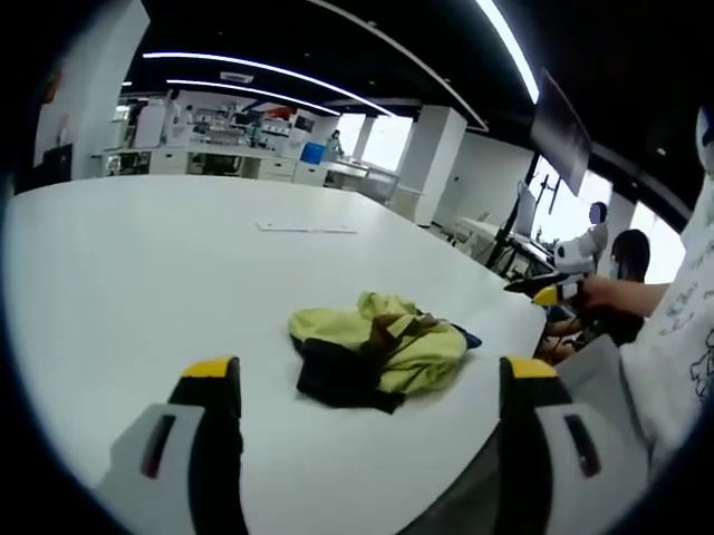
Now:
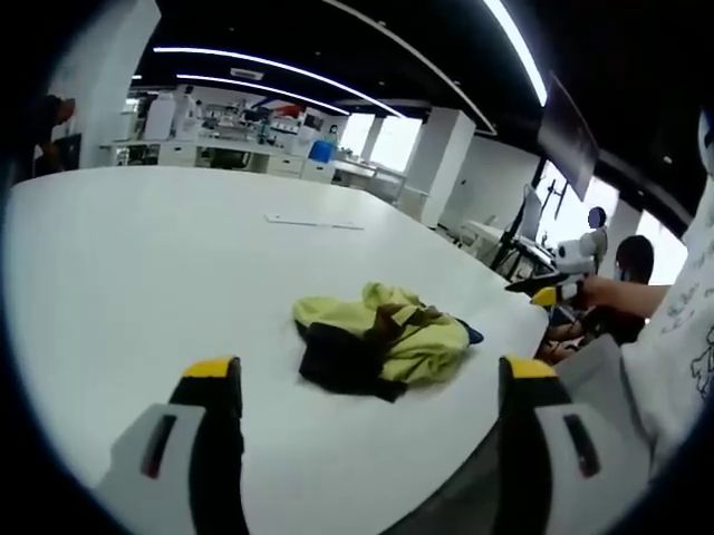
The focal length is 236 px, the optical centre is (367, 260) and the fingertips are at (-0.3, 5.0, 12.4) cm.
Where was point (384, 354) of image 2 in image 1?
[381, 366]
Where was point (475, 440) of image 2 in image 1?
[476, 446]
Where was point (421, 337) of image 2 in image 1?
[418, 347]
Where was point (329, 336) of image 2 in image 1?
[325, 351]
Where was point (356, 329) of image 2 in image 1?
[352, 343]
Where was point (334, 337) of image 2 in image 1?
[330, 352]
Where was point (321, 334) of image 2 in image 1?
[317, 350]
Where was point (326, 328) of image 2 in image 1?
[322, 343]
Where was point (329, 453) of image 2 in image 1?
[330, 466]
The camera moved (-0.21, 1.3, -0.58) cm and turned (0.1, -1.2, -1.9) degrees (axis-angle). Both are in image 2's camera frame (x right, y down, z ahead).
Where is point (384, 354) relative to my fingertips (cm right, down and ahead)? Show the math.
In image 1: (381, 366)
Lens distortion: too large to triangulate
Depth ≈ 23.8 cm
Right of the camera ≈ 1.8 cm
Down from the camera ≈ 10.0 cm
Offset = (right, down, depth) - fingertips = (1.8, 10.0, 23.8) - (-0.3, 5.0, 12.4) = (2.1, 5.0, 11.4) cm
Between the fingers? no
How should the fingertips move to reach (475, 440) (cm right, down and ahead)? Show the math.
In image 1: (476, 446)
Lens distortion: too large to triangulate
Depth ≈ 18.7 cm
Right of the camera ≈ 12.2 cm
Down from the camera ≈ 20.5 cm
Offset = (right, down, depth) - fingertips = (12.2, 20.5, 18.7) - (-0.3, 5.0, 12.4) = (12.5, 15.5, 6.3) cm
Between the fingers? no
